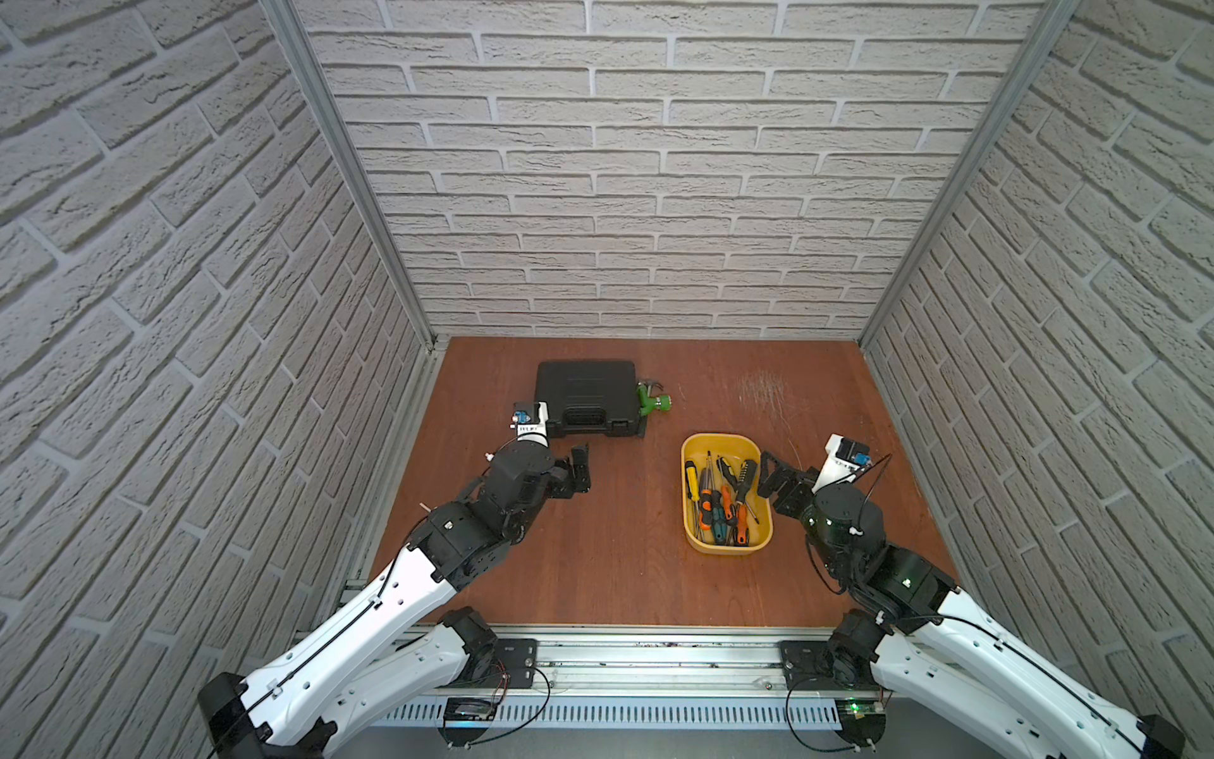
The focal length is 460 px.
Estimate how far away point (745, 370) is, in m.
1.17
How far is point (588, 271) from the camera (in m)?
1.10
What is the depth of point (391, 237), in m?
1.02
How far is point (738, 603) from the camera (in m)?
0.83
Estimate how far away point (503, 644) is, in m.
0.77
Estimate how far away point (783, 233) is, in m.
1.03
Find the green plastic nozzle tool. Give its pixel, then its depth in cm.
(648, 404), 106.6 cm
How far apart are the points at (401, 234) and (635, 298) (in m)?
0.56
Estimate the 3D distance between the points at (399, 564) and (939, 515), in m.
1.04
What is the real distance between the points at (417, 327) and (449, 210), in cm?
37.1
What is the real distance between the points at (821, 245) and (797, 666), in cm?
85.3
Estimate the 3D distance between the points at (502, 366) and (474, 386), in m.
0.09
